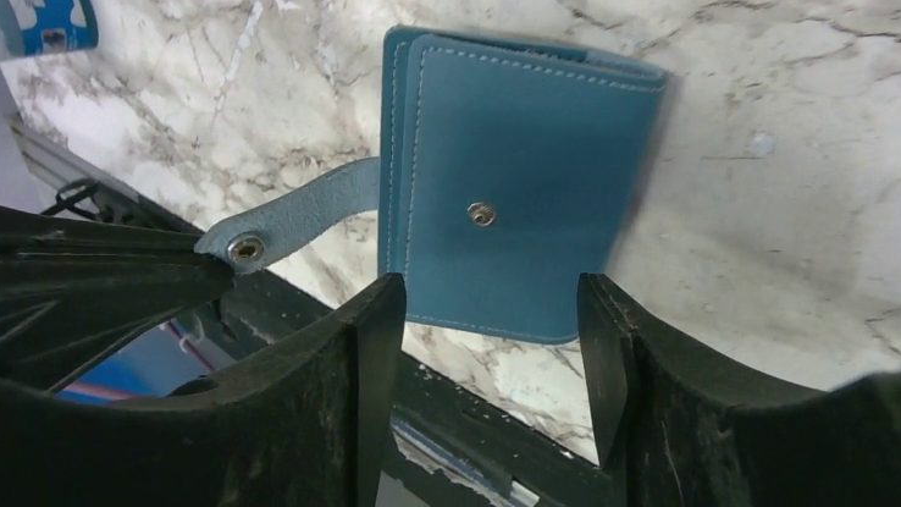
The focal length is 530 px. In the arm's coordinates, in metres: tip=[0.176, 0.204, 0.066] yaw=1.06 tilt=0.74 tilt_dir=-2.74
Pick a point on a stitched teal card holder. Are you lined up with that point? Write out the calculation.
Stitched teal card holder: at (518, 116)
Spot straight below the gripper: (543, 245)
Error right in the image ≈ -0.004 m
Error up in the image ≈ 0.042 m
Image right, in the arm's axes = (cos(yaw), sin(yaw)) = (cos(1.06), sin(1.06)) = (0.489, 0.872)
Image up, in the arm's axes = (-sin(yaw), cos(yaw)) = (-0.872, 0.489)
Move = error right · image right + error up · image up = -0.004 · (0.489, 0.872) + 0.042 · (-0.872, 0.489) = (-0.039, 0.017) m
Goal = tip + move = (0.176, 0.204) + (-0.039, 0.017) = (0.137, 0.221) m
Distance to move = √((-0.039)² + 0.017²) = 0.043 m
Lined up (within 0.02 m)? 0.043 ≥ 0.02, so no
